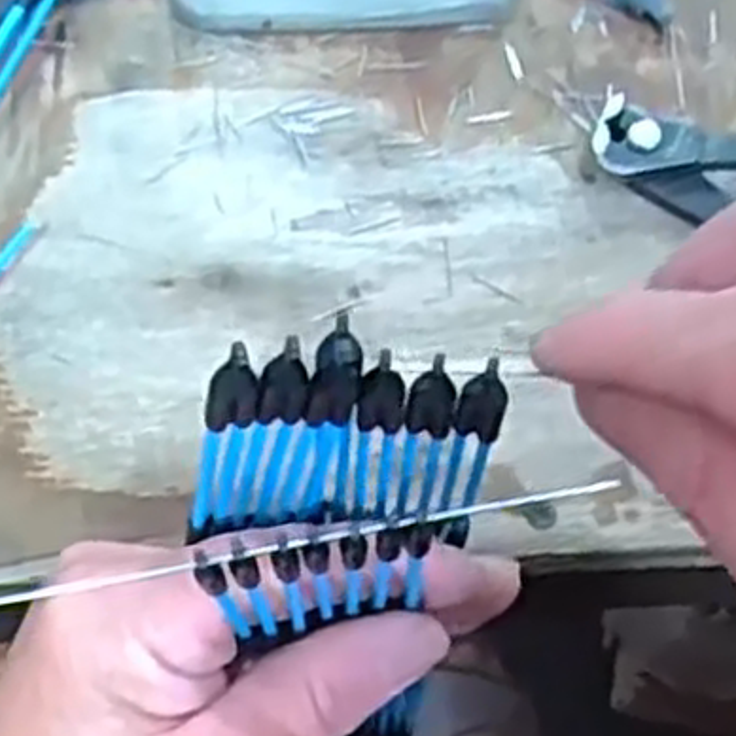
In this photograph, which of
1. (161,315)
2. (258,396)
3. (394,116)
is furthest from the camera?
(394,116)

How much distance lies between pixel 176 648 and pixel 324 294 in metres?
0.169

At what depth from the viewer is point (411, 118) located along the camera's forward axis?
417 millimetres

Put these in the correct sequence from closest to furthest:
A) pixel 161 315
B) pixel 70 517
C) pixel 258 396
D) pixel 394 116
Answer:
1. pixel 258 396
2. pixel 70 517
3. pixel 161 315
4. pixel 394 116

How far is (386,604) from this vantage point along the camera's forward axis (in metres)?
0.248

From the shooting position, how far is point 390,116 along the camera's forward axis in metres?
0.418

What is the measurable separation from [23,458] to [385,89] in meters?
0.168

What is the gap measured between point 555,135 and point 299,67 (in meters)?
0.084

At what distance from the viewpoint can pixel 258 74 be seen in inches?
16.54

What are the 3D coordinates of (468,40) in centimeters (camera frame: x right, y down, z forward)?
(3.2, -10.7, 43.8)

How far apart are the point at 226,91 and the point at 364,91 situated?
4.4cm

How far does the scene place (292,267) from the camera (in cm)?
38.7

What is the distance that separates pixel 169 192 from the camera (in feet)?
1.296

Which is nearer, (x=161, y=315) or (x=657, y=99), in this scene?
(x=161, y=315)

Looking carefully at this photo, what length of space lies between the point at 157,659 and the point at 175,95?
0.228m

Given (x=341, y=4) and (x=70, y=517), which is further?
(x=341, y=4)

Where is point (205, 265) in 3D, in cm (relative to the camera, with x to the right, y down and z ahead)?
(-4.8, -3.0, 38.4)

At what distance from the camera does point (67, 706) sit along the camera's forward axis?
228 mm

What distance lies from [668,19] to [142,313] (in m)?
0.206

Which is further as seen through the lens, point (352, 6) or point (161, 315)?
point (352, 6)

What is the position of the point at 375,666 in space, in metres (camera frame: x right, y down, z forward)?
(0.001, 0.056, 0.247)

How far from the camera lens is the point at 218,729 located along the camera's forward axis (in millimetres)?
233

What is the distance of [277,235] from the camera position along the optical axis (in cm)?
39.2
